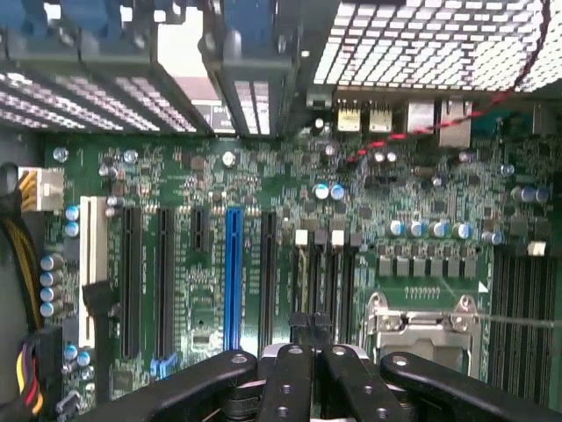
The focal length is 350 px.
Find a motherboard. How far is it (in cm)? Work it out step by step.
Position in the image: (217, 236)
Edges: (43, 273), (493, 262)
Size in pixels = √((493 - 43)² + (273 - 262)²) = 450 px
True size ≈ 27.2 cm
Depth = focal length · true size / size in pixels = 350 · 27.2 / 450 = 21.2 cm
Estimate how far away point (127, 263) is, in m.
0.20
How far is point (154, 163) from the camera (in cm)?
20.7
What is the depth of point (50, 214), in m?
0.21
